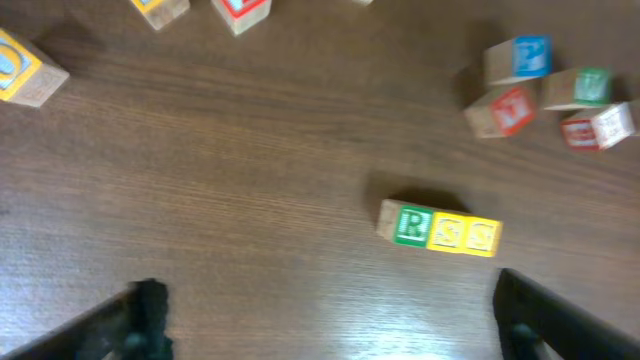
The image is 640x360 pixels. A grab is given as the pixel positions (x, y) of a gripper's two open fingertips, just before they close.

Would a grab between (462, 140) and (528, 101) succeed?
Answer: Yes

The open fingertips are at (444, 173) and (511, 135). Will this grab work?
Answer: No

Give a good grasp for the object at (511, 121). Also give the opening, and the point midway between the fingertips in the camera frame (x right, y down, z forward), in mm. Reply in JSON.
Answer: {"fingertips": [[466, 89], [516, 136]], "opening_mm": 66, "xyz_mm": [149, -58, 278]}

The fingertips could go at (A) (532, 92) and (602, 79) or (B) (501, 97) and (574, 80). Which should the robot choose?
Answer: A

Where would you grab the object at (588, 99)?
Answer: [[551, 116], [576, 62]]

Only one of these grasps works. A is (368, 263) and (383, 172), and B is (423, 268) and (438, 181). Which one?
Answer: B

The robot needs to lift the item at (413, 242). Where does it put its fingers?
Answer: [[424, 255], [437, 194]]

